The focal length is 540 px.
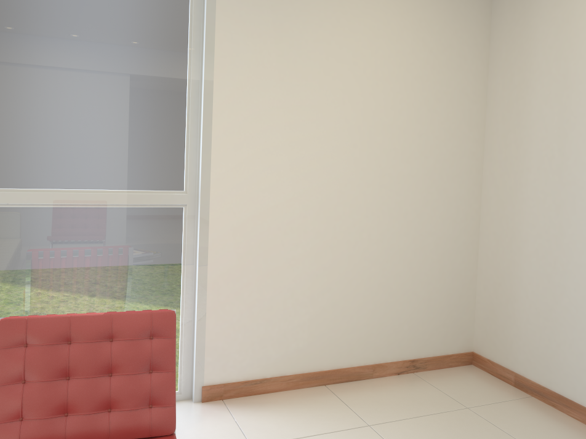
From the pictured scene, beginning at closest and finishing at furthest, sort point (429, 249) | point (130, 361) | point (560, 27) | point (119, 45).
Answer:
point (130, 361) < point (119, 45) < point (560, 27) < point (429, 249)

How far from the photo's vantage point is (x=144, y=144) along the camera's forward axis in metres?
3.13

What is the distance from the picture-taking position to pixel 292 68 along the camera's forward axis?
3354 mm

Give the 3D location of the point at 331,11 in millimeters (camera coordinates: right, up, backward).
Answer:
(246, 1332, -3409)

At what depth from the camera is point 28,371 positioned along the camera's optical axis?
2202mm

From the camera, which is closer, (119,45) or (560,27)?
(119,45)

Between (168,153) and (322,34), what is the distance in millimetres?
1229

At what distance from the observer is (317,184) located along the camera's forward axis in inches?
138

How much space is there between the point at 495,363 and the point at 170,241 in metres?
2.44

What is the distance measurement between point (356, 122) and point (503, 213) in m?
1.25

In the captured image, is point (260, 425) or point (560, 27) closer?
point (260, 425)

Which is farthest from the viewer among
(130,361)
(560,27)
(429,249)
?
(429,249)

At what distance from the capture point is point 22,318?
2227 millimetres

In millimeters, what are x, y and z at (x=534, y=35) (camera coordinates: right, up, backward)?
(1605, 1219, -3531)

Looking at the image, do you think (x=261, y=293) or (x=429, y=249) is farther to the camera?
(x=429, y=249)

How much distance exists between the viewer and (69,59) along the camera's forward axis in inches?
115

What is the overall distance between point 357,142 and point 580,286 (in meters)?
1.61

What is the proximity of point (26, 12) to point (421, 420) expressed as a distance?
3.15m

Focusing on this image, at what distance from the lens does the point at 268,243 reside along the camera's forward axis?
3.43m

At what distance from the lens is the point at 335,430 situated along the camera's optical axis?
3.10 meters

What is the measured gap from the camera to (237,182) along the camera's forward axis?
3.31 metres

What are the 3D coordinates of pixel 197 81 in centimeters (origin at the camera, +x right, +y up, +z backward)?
(-56, 82, -319)

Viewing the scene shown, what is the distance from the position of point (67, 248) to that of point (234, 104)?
125cm
